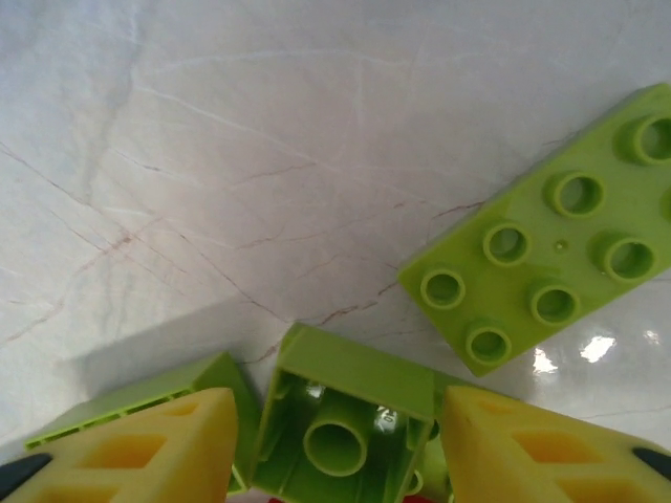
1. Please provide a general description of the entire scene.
Several green toy building bricks rest on a pale, glossy surface with reddish and white veins. One brick with studs facing upward lies at the right, while others are near the bottom, including one showing its hollow interior. Two yellow-orange gripper fingers extend into view from the lower edge.
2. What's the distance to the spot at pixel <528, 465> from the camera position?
0.058 meters.
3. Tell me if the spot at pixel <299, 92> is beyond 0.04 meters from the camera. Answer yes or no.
Yes.
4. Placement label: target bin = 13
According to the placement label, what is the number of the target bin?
Bin 13.
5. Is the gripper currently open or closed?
Open, with its fingers apart.
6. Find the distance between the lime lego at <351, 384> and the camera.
0.085 meters.
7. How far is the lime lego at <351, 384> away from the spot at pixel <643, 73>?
0.087 meters.
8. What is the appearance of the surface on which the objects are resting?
Pale, glossy and marble-patterned.
